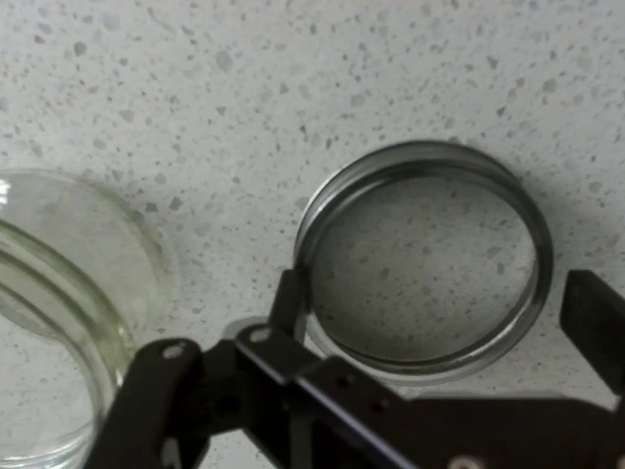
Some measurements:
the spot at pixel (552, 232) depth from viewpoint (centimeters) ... 16.4
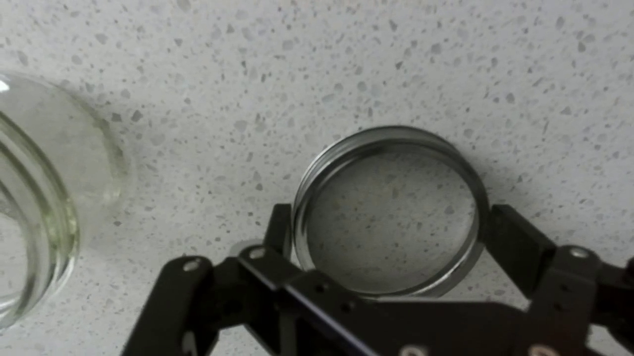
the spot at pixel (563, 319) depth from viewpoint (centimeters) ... 7.9
